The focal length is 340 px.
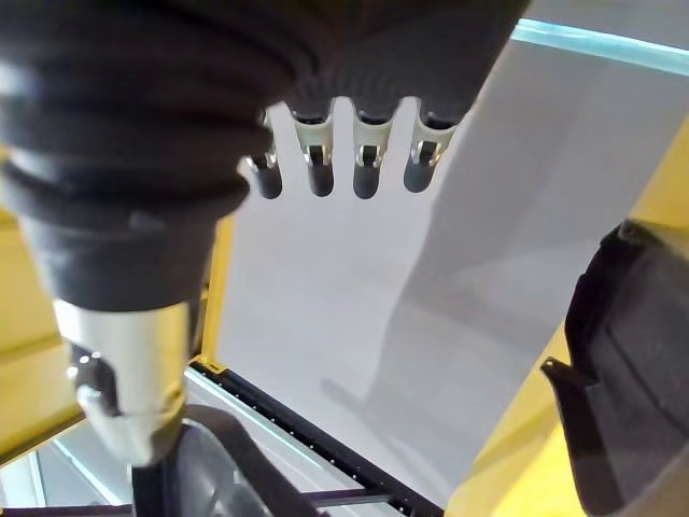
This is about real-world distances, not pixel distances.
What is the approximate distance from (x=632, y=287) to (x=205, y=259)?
0.316 m

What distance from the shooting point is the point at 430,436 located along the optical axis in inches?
34.25

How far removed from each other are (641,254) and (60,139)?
1.142ft

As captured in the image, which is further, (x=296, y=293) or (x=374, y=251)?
(x=296, y=293)

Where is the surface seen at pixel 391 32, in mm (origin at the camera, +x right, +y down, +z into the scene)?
(14, -52, 74)

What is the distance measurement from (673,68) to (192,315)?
0.778 meters

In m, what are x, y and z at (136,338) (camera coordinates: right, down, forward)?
(-0.031, 0.010, 0.055)

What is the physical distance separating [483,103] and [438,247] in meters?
0.284

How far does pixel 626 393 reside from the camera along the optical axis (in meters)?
0.215

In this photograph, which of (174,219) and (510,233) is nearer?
(174,219)

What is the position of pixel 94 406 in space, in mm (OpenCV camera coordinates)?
(-42, 24, 62)

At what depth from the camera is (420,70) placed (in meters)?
0.088

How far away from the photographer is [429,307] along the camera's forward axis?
786mm

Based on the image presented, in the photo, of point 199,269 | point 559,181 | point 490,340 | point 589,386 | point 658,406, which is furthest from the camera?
point 490,340

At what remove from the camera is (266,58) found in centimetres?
6.1

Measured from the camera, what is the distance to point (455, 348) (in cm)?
78.0

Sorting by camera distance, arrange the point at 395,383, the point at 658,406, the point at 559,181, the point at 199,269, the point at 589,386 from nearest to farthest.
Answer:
the point at 199,269 < the point at 658,406 < the point at 589,386 < the point at 559,181 < the point at 395,383

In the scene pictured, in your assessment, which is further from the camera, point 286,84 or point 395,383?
point 395,383

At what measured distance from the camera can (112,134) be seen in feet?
0.143

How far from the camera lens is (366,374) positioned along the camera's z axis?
3.006ft

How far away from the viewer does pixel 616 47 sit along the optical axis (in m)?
0.535

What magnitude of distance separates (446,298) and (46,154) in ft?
2.565
